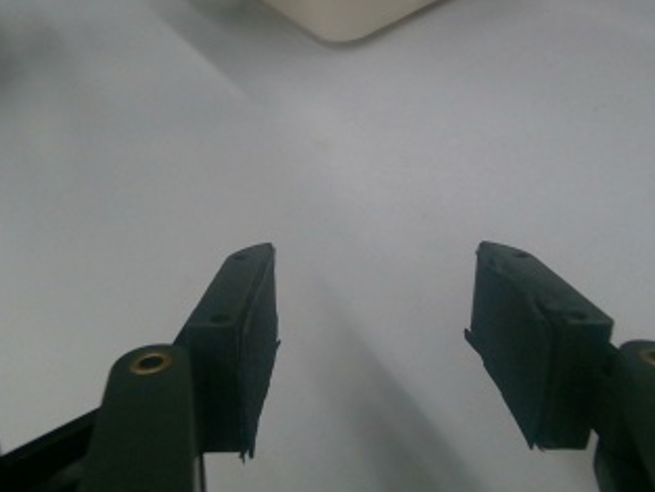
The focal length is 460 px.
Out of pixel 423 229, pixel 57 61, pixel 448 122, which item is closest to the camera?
pixel 423 229

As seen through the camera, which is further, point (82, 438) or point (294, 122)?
point (294, 122)

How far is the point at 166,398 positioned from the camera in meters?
0.060

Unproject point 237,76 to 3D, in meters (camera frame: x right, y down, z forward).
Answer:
(-0.050, -0.094, 0.252)

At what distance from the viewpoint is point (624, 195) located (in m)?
0.166

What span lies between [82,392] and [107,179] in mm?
105

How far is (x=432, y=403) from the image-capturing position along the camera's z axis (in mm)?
133

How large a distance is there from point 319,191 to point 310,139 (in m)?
0.034

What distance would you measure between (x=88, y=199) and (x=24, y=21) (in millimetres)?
218

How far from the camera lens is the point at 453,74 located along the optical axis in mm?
225

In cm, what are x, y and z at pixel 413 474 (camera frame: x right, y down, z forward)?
(2.3, 6.2, 12.2)

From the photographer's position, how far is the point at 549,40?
22.9 cm

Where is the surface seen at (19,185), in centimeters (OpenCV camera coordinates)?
(-14.9, -3.0, 22.2)

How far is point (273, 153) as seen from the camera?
8.21 inches

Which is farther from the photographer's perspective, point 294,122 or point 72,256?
point 294,122

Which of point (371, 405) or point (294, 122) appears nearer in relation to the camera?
point (371, 405)

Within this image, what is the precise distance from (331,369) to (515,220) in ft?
0.284

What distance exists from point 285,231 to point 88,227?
0.089m

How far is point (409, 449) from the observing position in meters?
0.126

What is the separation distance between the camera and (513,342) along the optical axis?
0.081 meters

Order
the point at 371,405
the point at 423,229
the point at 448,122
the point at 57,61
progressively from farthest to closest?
the point at 57,61, the point at 448,122, the point at 423,229, the point at 371,405

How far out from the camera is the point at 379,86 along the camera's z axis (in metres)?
0.228

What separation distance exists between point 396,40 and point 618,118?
120 millimetres
